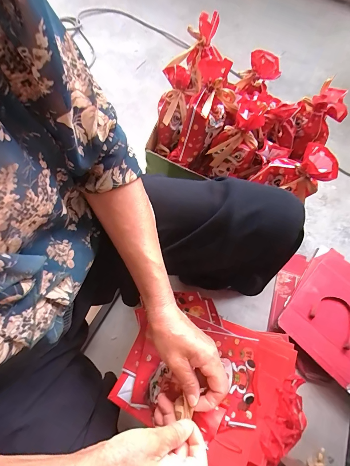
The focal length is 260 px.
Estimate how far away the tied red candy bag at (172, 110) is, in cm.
58.3
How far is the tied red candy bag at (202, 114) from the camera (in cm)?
54.3
